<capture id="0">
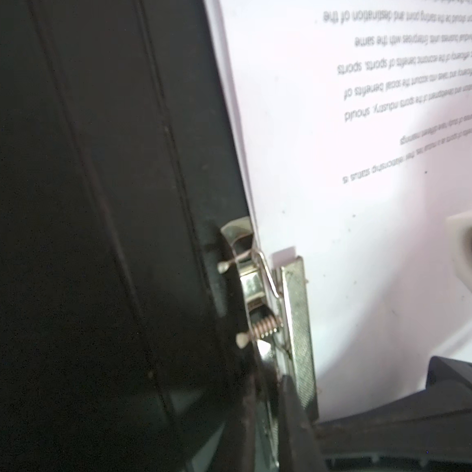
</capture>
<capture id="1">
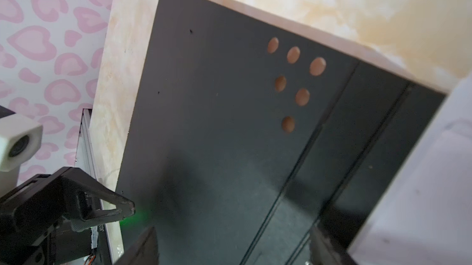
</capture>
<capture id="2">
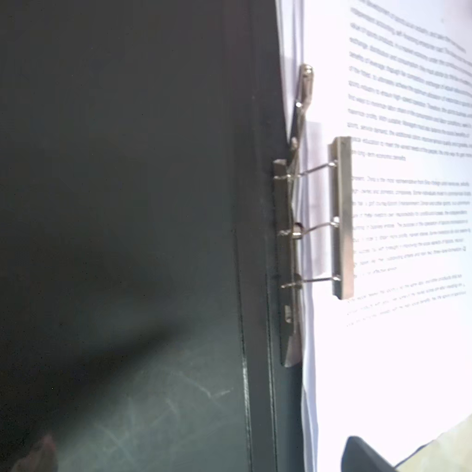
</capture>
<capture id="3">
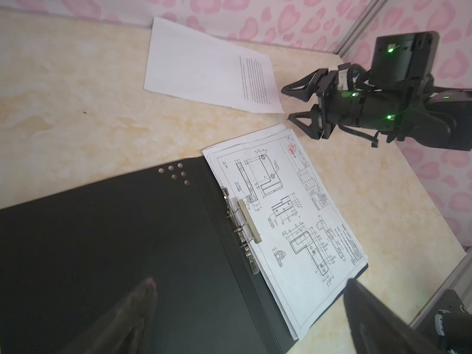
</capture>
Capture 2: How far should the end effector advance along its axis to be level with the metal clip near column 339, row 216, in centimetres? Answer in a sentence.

The metal clip near column 339, row 216 is 7.3 cm ahead.

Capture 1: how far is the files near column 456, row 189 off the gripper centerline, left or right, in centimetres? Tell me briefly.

Approximately 7.0 cm to the right.

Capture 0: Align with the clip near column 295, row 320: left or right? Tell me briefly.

Right, I think.

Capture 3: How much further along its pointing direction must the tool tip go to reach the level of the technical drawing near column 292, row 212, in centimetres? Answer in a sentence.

That'd be 24.1 cm.

